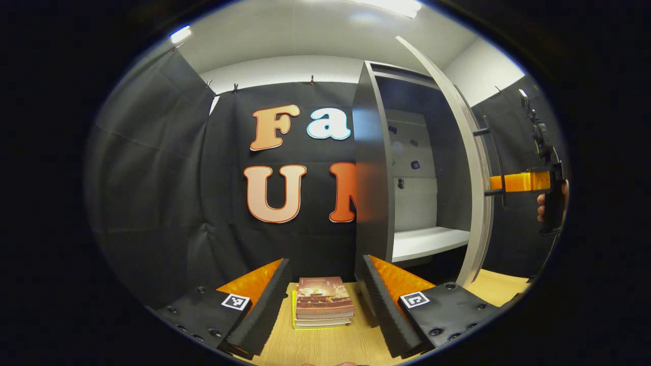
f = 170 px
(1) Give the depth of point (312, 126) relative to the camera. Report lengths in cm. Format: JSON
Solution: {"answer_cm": 77.5}
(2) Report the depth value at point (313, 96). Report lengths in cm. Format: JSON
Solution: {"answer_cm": 82.4}
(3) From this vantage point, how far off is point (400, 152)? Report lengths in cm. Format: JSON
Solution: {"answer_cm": 60.5}
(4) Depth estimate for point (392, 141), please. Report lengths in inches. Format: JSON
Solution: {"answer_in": 24.1}
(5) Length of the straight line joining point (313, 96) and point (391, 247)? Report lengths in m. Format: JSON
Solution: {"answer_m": 0.929}
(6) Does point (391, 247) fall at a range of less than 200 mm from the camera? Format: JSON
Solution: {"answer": false}
